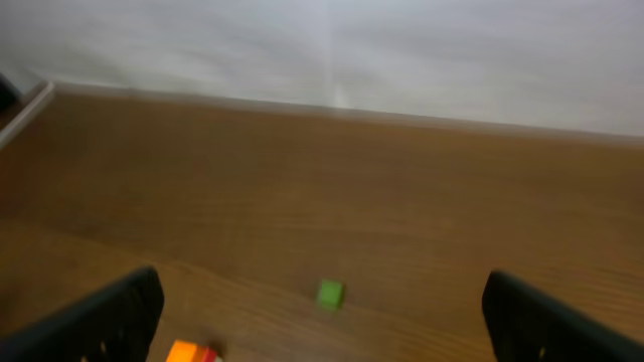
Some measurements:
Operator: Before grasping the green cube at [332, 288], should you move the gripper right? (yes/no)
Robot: yes
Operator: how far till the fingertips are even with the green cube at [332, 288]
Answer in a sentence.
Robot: The gripper's remaining advance to be level with the green cube at [332, 288] is 23.1 cm.
